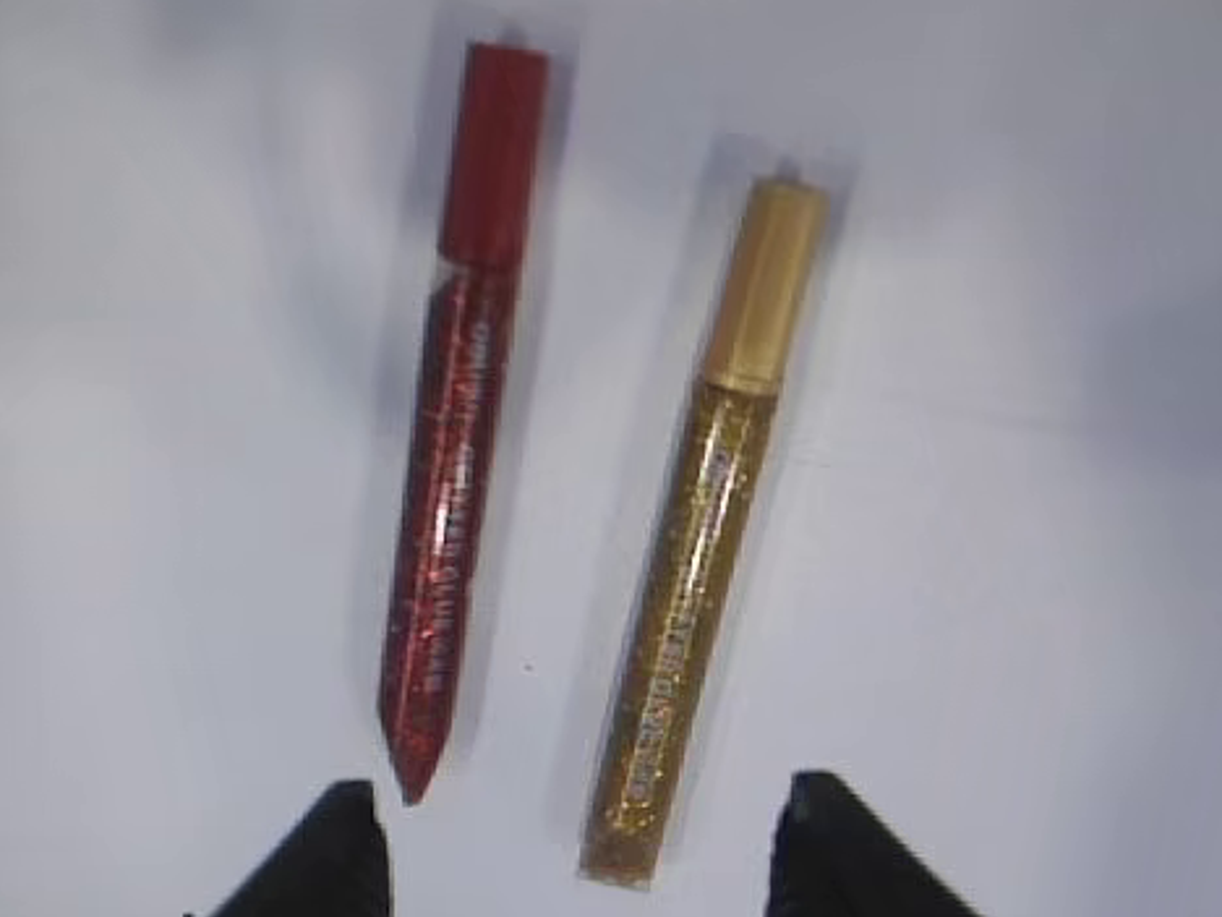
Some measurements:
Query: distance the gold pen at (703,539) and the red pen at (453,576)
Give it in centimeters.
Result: ~4.4 centimeters
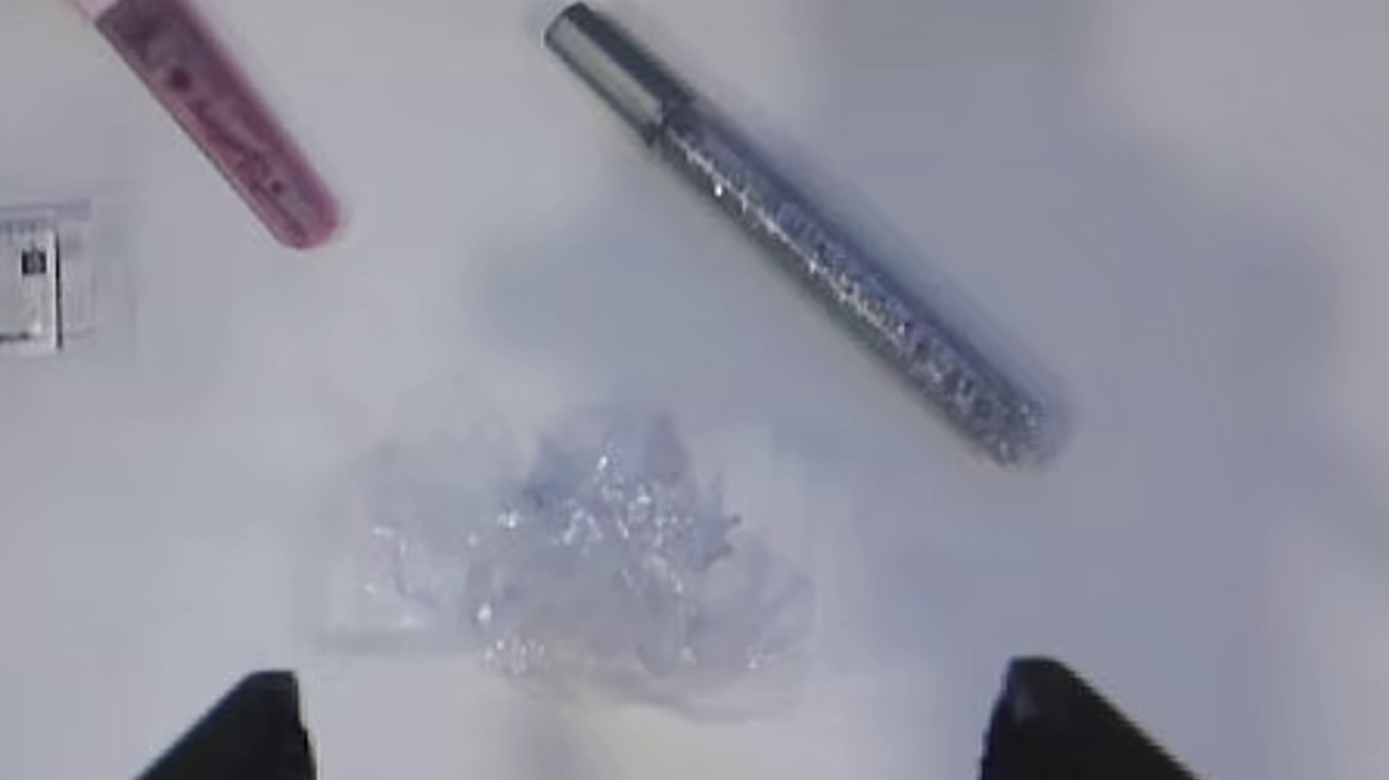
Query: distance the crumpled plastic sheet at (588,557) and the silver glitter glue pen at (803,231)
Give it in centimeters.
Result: ~7.9 centimeters
